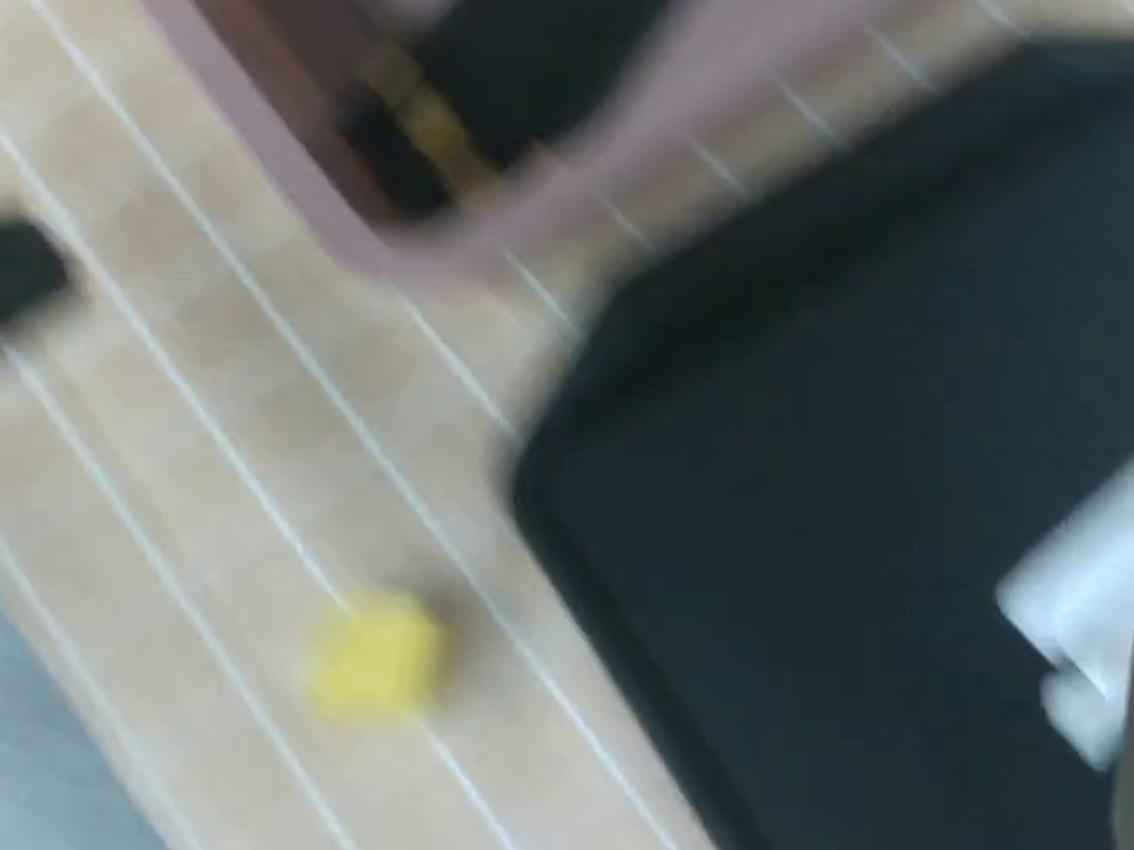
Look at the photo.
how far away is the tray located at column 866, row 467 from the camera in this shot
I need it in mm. approximately 498 mm
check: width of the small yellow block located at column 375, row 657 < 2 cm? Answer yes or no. no
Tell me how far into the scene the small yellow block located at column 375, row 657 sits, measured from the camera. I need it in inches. approximately 18.2 in
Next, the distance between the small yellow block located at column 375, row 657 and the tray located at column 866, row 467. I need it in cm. approximately 16.9 cm
